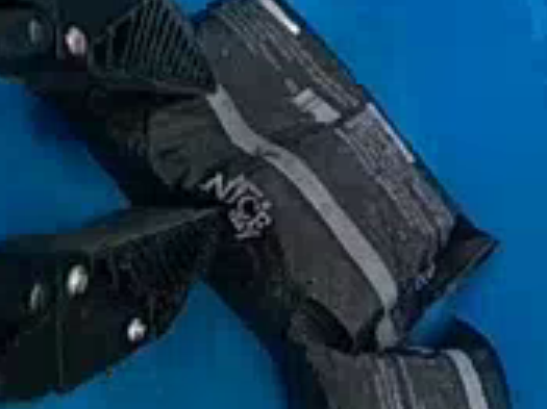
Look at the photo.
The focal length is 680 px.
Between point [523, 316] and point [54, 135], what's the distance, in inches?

6.1 inches

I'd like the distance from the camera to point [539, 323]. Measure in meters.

0.214 meters

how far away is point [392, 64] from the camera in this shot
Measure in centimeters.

26.4 centimeters

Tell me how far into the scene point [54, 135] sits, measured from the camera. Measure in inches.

8.1 inches

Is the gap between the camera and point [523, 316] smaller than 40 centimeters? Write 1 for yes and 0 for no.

1

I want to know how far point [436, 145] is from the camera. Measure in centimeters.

25.2 centimeters

